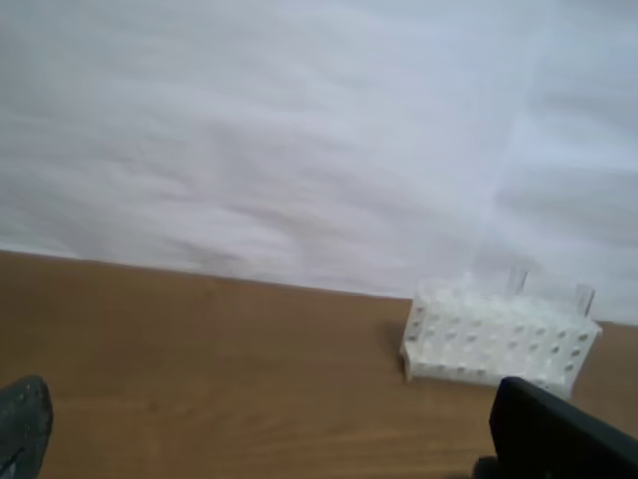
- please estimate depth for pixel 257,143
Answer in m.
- ~0.584 m
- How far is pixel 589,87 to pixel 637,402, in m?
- ~0.371 m
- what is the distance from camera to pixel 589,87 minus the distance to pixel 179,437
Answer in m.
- ~0.215 m
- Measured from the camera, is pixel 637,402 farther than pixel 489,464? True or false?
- True
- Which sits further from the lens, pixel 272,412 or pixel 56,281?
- Pixel 56,281
